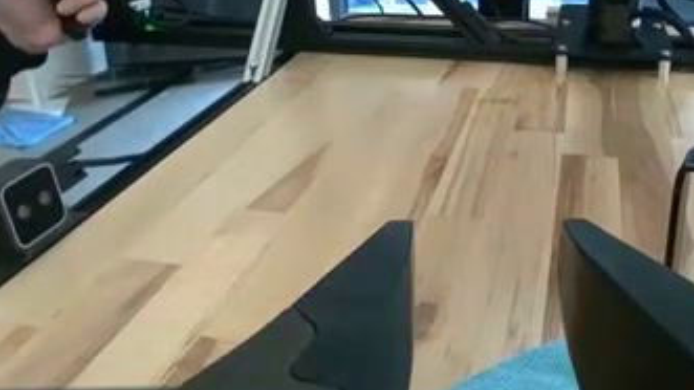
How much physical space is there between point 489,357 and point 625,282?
0.274 m

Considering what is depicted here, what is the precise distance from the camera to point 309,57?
0.787 meters

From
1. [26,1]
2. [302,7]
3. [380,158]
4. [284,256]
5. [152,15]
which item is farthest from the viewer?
[152,15]

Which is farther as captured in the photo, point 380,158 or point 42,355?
point 380,158

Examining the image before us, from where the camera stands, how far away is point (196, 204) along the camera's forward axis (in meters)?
0.503

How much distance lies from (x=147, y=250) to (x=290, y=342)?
0.403m

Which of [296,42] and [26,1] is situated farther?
[296,42]

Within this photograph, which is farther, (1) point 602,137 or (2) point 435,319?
(1) point 602,137

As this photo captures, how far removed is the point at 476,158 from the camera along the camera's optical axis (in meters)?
0.536

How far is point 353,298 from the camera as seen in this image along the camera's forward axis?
0.254 ft

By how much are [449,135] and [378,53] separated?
240 mm

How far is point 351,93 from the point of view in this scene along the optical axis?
0.681m

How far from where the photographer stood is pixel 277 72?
0.748 m

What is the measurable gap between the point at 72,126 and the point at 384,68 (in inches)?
96.89

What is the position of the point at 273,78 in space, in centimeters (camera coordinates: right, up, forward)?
(-7.6, 12.5, 73.5)

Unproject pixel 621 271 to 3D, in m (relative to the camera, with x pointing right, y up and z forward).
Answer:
(0.034, -0.010, 0.082)

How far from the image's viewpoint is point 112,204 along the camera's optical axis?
1.678 feet

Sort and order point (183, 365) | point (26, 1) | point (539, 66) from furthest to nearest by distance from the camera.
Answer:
1. point (539, 66)
2. point (26, 1)
3. point (183, 365)

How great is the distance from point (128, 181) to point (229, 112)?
0.145 m

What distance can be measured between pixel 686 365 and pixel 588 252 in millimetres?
27

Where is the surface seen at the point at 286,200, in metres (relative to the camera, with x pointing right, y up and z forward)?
(-0.042, -0.003, 0.499)

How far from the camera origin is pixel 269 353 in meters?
0.066

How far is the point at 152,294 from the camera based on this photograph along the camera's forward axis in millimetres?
410
